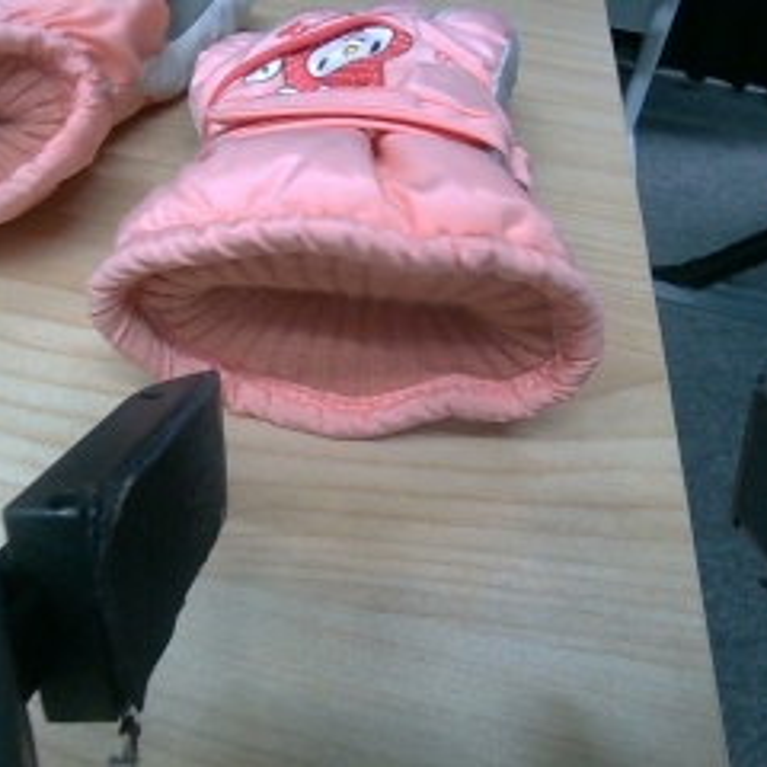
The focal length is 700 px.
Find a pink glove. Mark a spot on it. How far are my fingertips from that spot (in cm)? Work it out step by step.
Where the fingertips would meet: at (466, 423), depth ≈ 11.2 cm
Pink glove: at (343, 266), depth ≈ 12.0 cm
Ahead = object depth − fingertip depth = 12.0 − 11.2 = 0.8 cm
Right of the fingertips ≈ -2.0 cm
Down from the fingertips ≈ -2.7 cm
Straight-line distance = √(ahead² + right² + down²) = √(0.8² + (-2.0)² + (-2.7)²) = 3.5 cm
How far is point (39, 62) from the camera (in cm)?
16.3
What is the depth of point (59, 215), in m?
0.198
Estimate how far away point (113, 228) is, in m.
0.197
